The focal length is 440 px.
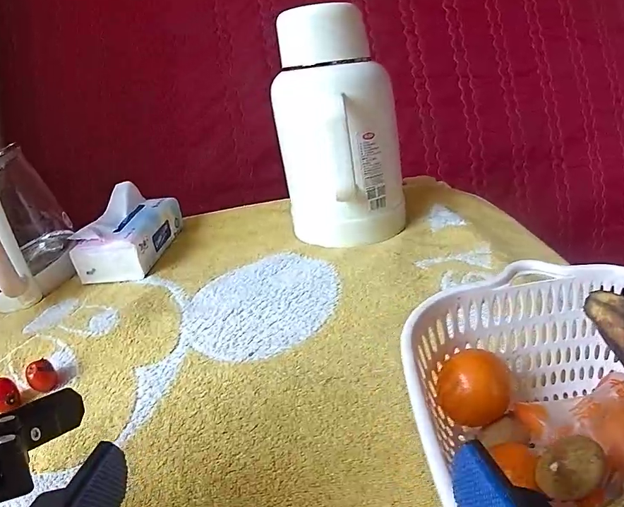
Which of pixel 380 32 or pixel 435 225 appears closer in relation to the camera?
pixel 435 225

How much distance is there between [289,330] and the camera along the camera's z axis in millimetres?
318

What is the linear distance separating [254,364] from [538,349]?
184mm

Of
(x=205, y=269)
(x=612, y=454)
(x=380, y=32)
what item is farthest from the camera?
(x=380, y=32)

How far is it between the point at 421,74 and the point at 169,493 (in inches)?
36.03

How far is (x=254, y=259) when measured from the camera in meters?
0.440

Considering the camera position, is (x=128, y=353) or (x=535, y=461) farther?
(x=128, y=353)

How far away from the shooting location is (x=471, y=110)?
87.9cm

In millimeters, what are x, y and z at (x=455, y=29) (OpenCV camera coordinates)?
(322, -515, 849)

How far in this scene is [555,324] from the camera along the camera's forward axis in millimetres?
212

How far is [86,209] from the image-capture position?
1.008 meters

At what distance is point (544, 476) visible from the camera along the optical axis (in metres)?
0.129

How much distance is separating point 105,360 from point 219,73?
772 millimetres

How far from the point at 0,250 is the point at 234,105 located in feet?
2.153

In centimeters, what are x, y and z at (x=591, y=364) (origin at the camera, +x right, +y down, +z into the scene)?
(16.5, 5.7, 21.1)

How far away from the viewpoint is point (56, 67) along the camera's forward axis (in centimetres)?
91.9

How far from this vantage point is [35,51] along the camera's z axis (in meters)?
0.911

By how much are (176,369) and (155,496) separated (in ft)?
0.367

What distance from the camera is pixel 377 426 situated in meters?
0.225

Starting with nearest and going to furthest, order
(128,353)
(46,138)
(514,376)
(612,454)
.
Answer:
1. (612,454)
2. (514,376)
3. (128,353)
4. (46,138)

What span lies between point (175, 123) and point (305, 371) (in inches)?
32.47

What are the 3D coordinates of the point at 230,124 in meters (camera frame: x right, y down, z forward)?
(-0.176, -0.291, 0.929)
